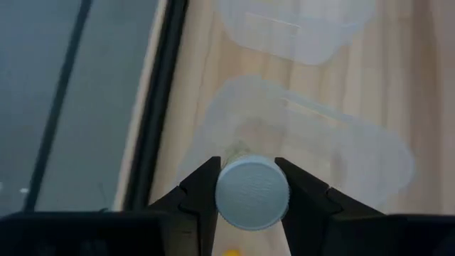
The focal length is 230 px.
- the small medicine bottle aperture needed: 0.026 meters
- the small medicine bottle range from camera: 0.080 meters
